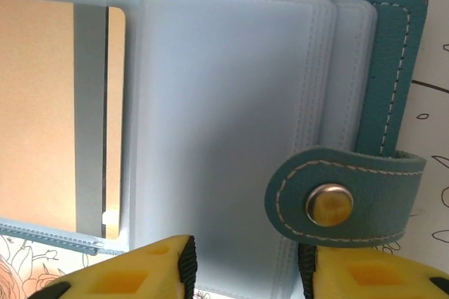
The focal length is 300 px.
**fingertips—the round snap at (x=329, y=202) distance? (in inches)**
1.5 inches.

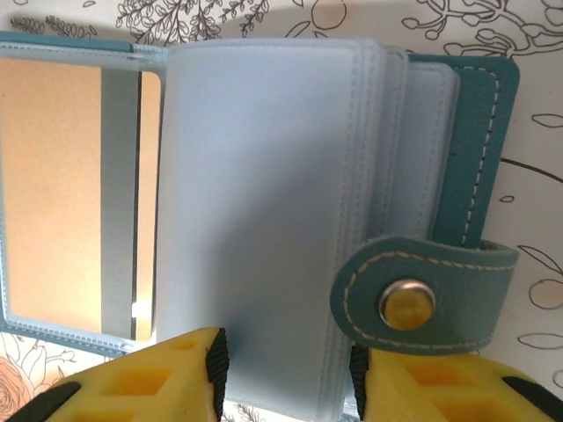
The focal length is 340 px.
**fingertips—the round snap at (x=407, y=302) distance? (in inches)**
1.6 inches.

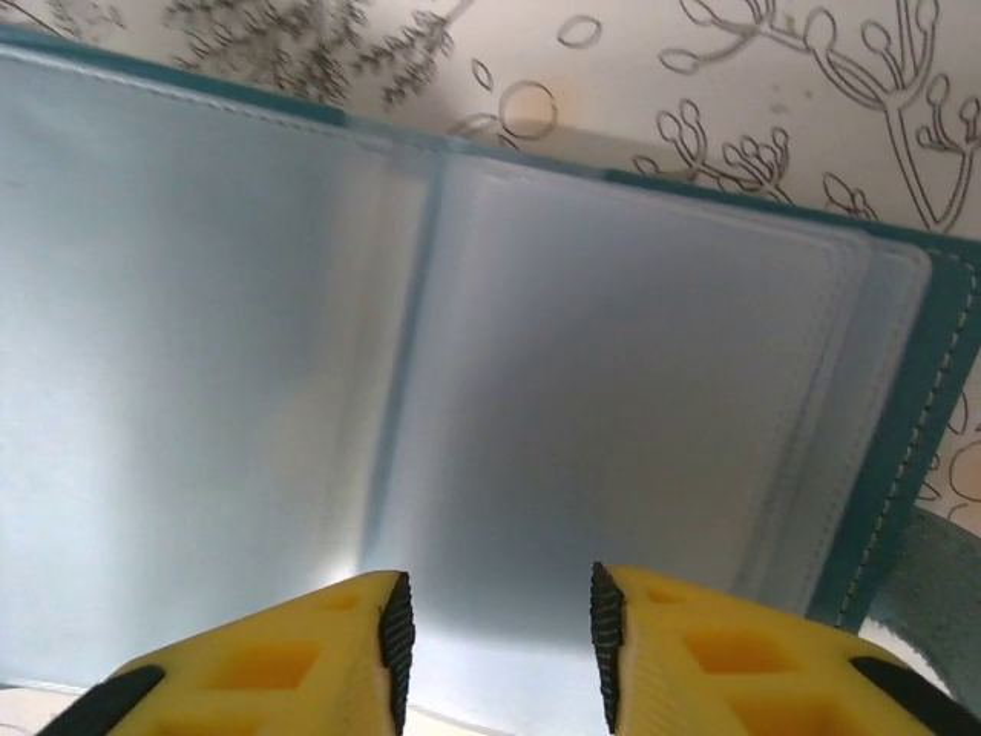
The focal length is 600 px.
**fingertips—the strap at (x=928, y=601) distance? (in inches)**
2.6 inches.

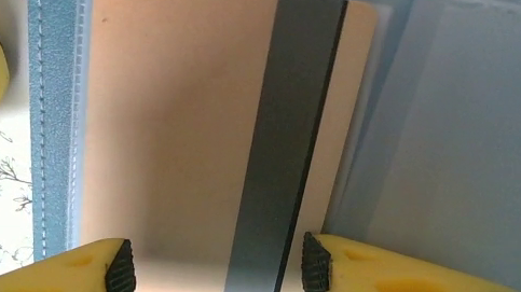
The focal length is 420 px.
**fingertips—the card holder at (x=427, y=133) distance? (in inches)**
2.0 inches.

